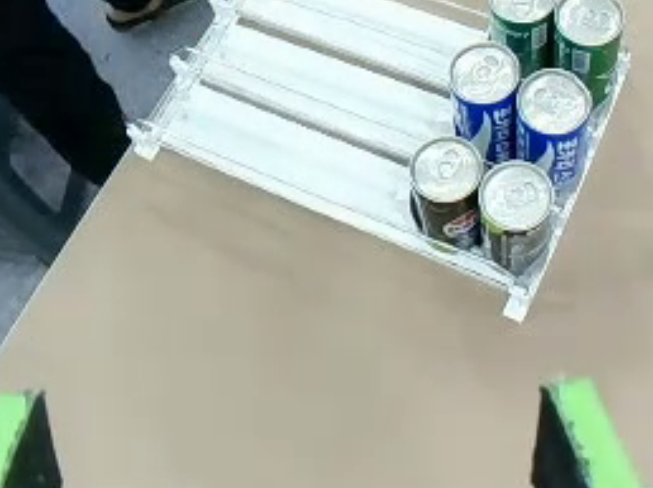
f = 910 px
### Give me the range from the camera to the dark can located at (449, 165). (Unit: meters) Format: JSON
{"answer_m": 0.632}

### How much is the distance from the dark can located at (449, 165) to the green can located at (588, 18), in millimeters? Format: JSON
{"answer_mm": 150}

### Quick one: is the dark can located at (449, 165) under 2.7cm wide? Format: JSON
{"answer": false}

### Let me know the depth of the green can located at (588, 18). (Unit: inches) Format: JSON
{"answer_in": 25.1}

